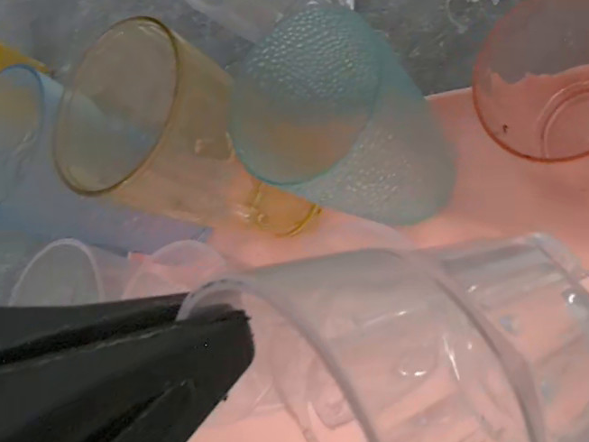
Measured from the camera, the closer of the point at (330, 35) and the point at (455, 185) is the point at (330, 35).
Relative to the camera, the point at (423, 33) sits at a depth of 0.372 m.
Comparing the point at (42, 117) with the point at (358, 139), the nearer to the camera is the point at (358, 139).
The image puts the point at (513, 197) at a depth of 0.309 m.
A straight line from the point at (330, 35) to the point at (358, 139) would be 0.056 m long.
A straight line from the point at (455, 185) to the point at (423, 33) would be 0.102 m long.
